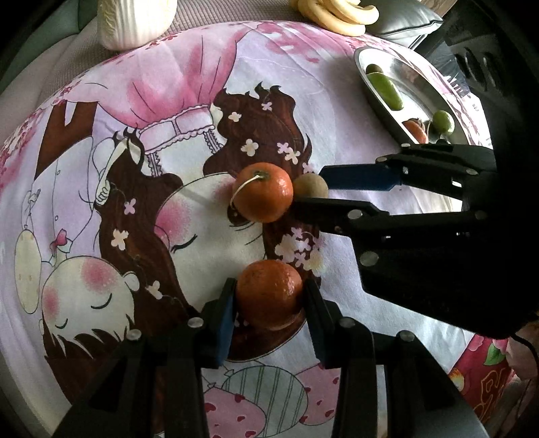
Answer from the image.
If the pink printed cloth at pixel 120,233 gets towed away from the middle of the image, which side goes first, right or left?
Left
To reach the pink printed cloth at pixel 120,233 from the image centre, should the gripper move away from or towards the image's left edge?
Towards
